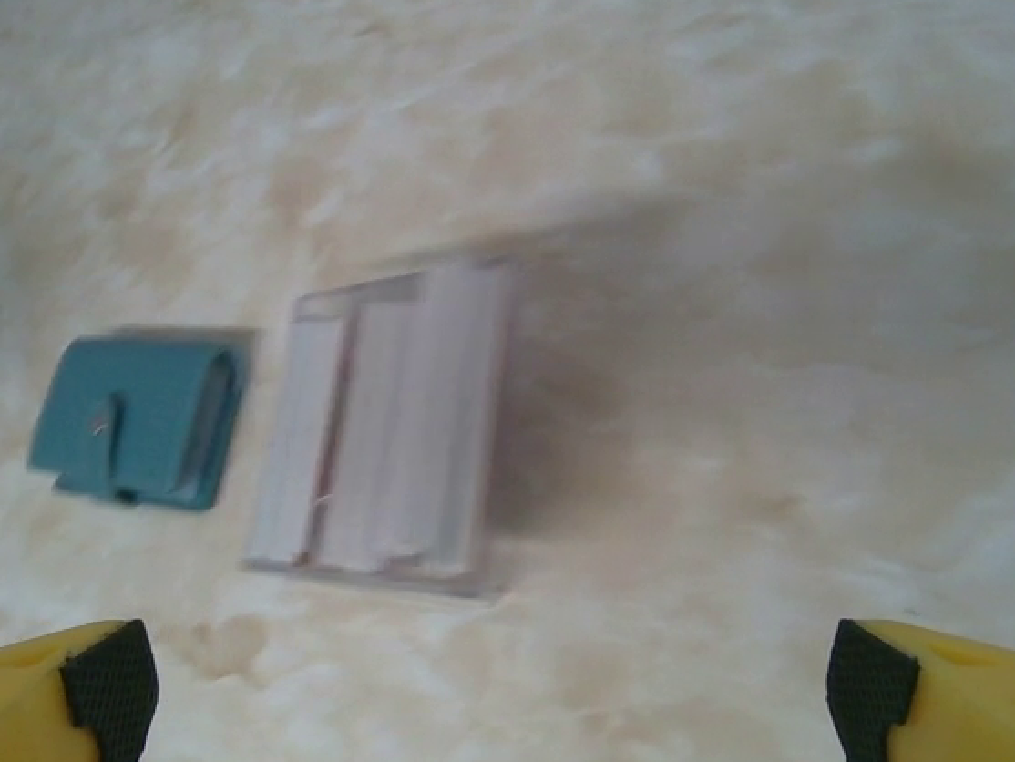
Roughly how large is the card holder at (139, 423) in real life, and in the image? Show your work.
Physical size ≈ 8.0 cm
Edges: (116, 501), (158, 332)
Apparent size = √((158 - 116)² + (501 - 332)²) = 174 px
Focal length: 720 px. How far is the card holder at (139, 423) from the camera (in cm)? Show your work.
Depth = focal length × physical size / apparent size = 720 × 8.0 / 174 = 33.1 cm
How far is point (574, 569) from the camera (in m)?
0.247
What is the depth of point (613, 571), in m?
0.242
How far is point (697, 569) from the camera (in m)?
0.232
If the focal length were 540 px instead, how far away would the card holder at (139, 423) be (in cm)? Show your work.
Depth = focal length × physical size / apparent size = 540 × 8.0 / 174 = 24.8 cm
